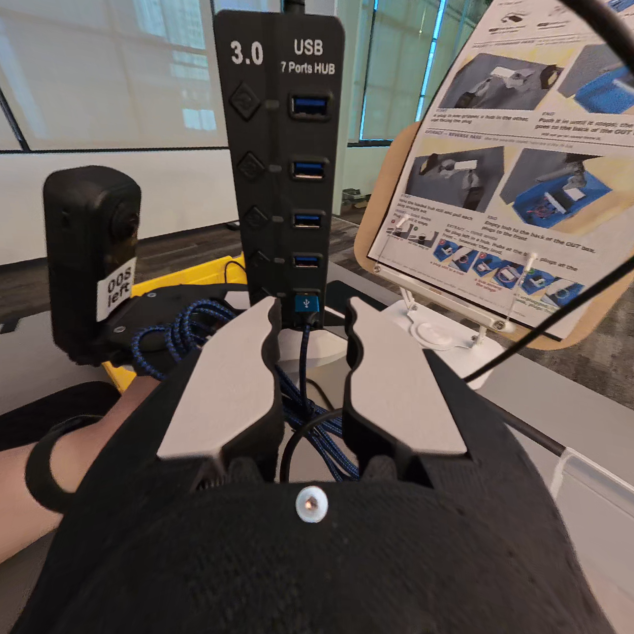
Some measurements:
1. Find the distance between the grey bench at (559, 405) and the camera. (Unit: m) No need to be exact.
It's roughly 0.42 m from the lens.
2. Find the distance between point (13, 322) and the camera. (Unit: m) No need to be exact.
It's roughly 0.50 m from the lens.
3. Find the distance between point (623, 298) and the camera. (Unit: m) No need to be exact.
It's roughly 2.21 m from the lens.
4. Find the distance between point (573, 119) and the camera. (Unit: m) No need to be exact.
It's roughly 0.30 m from the lens.
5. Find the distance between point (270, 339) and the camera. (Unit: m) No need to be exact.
It's roughly 0.10 m from the lens.
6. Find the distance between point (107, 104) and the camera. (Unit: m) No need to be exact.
It's roughly 2.02 m from the lens.
